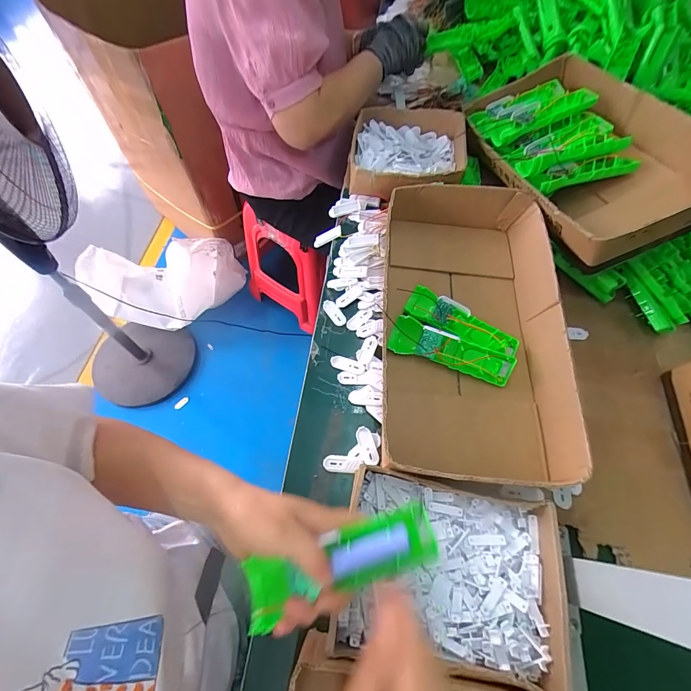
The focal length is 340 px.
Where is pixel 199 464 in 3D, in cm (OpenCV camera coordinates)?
(-14.2, 11.6, 32.9)

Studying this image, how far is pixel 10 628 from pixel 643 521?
1.874ft

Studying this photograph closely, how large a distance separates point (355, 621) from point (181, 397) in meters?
1.04

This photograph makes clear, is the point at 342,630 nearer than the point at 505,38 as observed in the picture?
Yes

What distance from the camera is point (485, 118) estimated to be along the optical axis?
2.056 feet

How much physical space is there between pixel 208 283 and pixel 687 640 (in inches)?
50.83

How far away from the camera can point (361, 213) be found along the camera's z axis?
609 mm

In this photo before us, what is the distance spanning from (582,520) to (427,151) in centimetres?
66.1

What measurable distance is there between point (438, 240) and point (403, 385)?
0.25 metres

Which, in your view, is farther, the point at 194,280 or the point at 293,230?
the point at 194,280

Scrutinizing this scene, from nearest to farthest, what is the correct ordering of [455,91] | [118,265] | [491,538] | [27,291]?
[491,538], [455,91], [118,265], [27,291]

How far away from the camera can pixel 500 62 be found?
816 mm

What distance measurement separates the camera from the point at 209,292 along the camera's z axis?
122.1cm

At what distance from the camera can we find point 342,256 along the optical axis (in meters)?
0.57

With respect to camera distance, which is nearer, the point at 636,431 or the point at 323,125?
the point at 636,431

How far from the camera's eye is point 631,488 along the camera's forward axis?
415 millimetres

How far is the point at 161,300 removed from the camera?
1218mm

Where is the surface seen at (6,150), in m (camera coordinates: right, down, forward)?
(-0.503, -0.289, 0.499)

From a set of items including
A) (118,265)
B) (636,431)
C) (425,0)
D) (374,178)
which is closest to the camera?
(636,431)

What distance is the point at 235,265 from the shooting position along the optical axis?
1.30m

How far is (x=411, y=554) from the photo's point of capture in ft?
0.91

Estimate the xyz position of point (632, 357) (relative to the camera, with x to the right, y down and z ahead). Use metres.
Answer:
(0.431, 0.017, 0.505)

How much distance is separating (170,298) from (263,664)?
3.638ft
